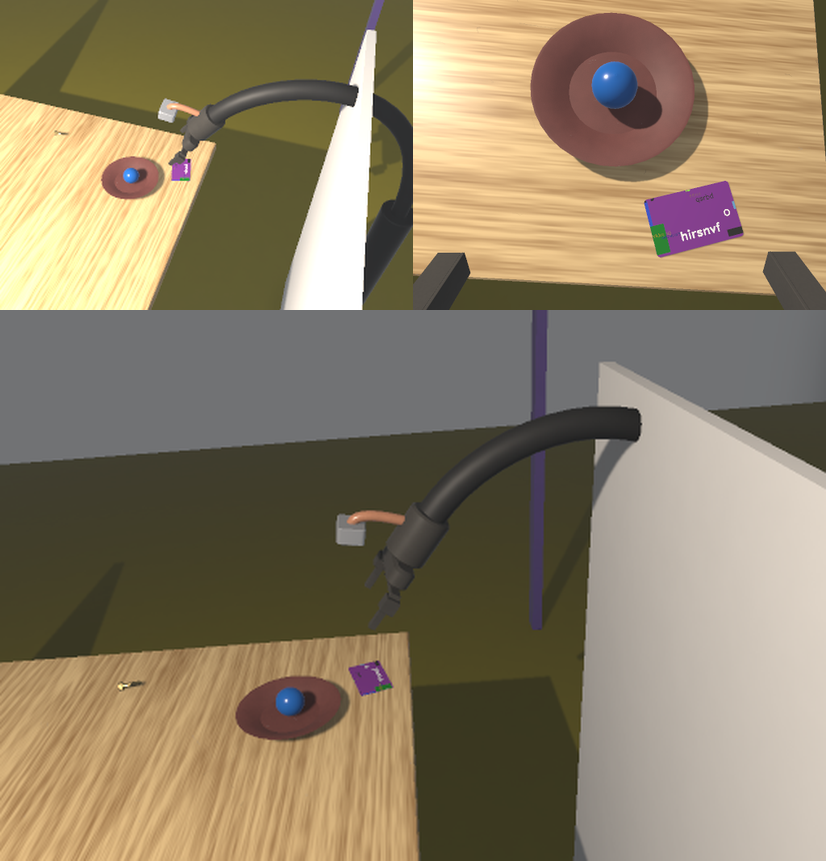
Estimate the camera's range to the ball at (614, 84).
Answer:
25.2 cm.
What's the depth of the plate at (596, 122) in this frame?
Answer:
28.7 cm.
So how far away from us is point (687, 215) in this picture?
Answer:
27.8 cm.
